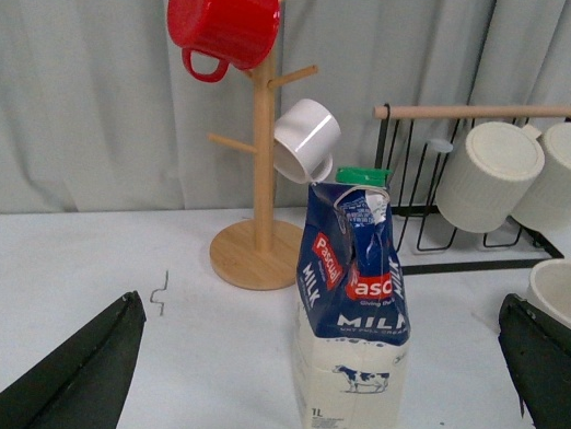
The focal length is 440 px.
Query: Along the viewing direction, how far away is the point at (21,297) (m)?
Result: 0.453
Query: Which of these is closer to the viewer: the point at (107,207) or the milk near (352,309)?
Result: milk near (352,309)
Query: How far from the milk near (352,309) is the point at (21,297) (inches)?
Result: 14.7
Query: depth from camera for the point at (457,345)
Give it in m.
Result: 0.421
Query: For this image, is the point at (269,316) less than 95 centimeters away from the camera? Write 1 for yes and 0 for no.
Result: 1
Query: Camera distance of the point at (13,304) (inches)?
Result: 17.5
